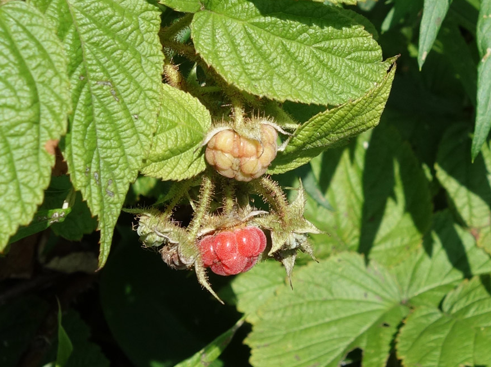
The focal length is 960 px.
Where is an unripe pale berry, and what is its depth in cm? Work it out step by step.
Pixel: (242, 153)
Endpoints: (205, 159), (276, 147)
Size in pixels = √((276 - 205)² + (159 - 147)²) = 72 px
Actual size ≈ 1.4 cm
Depth = focal length × actual size / size in pixels = 960 × 1.4 / 72 = 18.7 cm
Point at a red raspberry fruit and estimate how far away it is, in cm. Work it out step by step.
Pixel: (232, 249)
Endpoints: (202, 258), (265, 241)
Size in pixels = √((265 - 202)² + (258 - 241)²) = 65 px
Actual size ≈ 1.3 cm
Depth = focal length × actual size / size in pixels = 960 × 1.3 / 65 = 19.2 cm
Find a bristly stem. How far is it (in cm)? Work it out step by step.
Pixel: (202, 203)
Endpoints: (193, 237), (210, 171)
Size in pixels = √((210 - 193)² + (237 - 171)²) = 68 px
Actual size ≈ 1.4 cm
Depth = focal length × actual size / size in pixels = 960 × 1.4 / 68 = 19.8 cm
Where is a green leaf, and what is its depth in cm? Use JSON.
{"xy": [104, 73], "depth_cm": 18.0}
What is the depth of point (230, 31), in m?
0.194
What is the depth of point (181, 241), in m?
0.196
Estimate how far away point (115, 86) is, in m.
0.181
